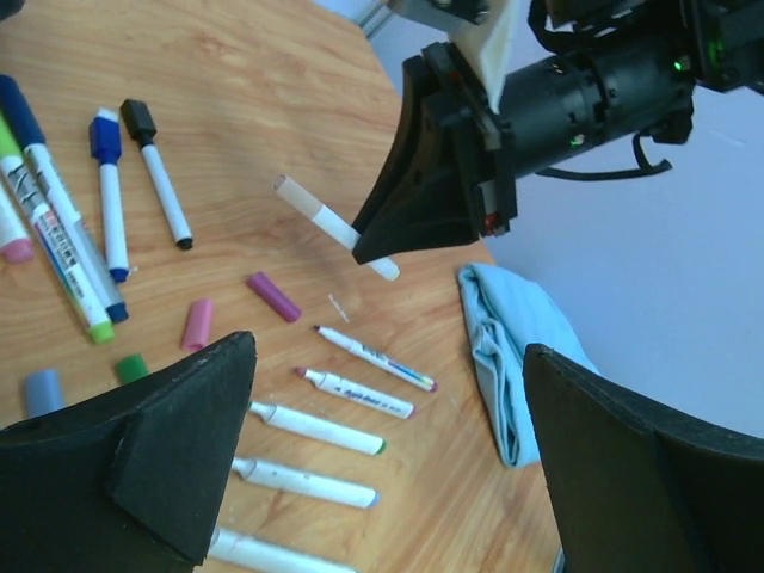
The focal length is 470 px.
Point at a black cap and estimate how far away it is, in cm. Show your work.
Position in the image: (136, 116)
Opposite edges: (130, 99), (147, 143)
Span in pixels = sqrt((147 - 130)**2 + (143 - 99)**2) = 47 px
Physical span ~ 2.9 cm
Distance = focal length * physical span / span in pixels = 470 * 2.9 / 47 = 29.0 cm
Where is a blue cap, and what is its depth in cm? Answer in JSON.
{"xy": [43, 393], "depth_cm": 18.7}
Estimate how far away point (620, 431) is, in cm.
8.5
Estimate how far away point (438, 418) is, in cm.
39.9
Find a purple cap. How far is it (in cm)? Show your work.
Position in the image: (258, 281)
Opposite edges: (253, 276), (296, 319)
Span in pixels = sqrt((296 - 253)**2 + (319 - 276)**2) = 61 px
Physical span ~ 4.0 cm
Distance = focal length * physical span / span in pixels = 470 * 4.0 / 61 = 30.8 cm
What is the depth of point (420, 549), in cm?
31.3
